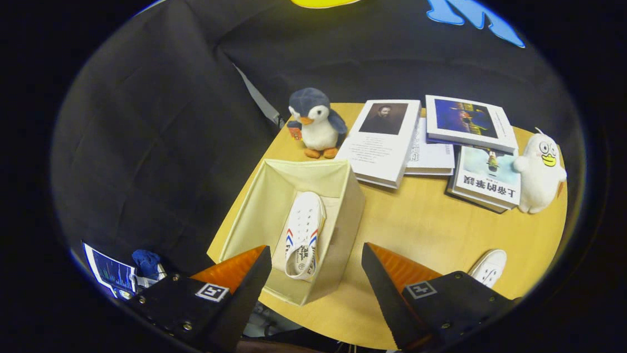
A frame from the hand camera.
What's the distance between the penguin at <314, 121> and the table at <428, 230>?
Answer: 39.0 cm
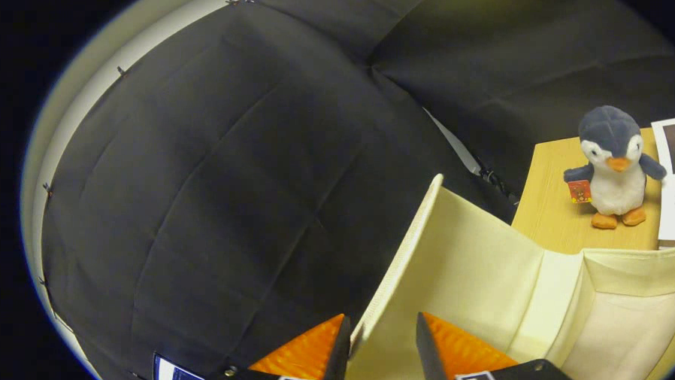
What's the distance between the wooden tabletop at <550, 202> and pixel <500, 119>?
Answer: 38.7 cm
